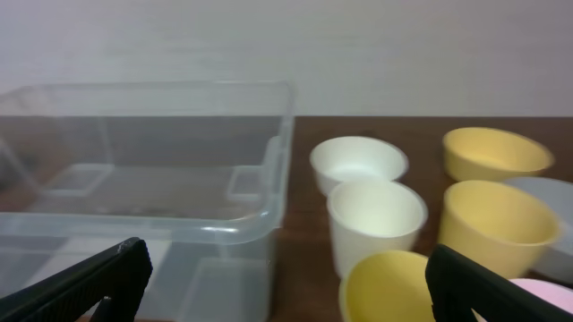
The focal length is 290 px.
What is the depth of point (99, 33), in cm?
54.9
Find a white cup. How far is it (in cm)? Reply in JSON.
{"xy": [377, 208], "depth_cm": 27.6}
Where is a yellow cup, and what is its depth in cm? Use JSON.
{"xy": [500, 224], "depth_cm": 25.4}
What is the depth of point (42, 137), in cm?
40.9
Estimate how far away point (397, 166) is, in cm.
38.1
